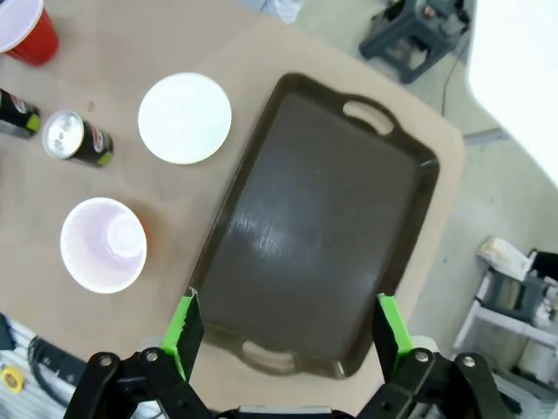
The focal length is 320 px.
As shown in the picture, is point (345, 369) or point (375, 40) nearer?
point (345, 369)

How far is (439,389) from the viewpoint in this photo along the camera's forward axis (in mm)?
87

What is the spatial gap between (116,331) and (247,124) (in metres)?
0.35

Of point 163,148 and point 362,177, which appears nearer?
point 163,148

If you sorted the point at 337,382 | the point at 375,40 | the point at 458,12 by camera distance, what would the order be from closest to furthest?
1. the point at 337,382
2. the point at 458,12
3. the point at 375,40

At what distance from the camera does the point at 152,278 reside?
404mm

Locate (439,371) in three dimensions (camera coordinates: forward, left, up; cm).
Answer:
(8.9, -5.3, -5.2)

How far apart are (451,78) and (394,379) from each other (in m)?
1.86

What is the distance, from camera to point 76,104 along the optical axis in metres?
0.37

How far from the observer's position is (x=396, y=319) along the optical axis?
0.11 metres

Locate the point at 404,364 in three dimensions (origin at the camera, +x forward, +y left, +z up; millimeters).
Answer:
(90, -39, -48)

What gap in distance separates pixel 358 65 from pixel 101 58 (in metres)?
0.39

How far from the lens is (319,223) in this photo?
1.470 feet

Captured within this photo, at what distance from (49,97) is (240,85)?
0.29 meters

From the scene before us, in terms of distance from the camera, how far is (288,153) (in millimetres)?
433

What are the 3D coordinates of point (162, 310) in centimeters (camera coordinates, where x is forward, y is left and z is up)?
(40.9, 16.9, -13.2)

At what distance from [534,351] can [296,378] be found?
2.42m

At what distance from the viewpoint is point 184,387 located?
7.9 cm

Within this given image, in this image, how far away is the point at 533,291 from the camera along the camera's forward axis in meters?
1.41

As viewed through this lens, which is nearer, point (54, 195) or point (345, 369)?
point (54, 195)

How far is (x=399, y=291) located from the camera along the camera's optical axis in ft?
1.60

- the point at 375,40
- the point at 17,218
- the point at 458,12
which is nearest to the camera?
the point at 17,218

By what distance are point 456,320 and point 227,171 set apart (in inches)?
68.10
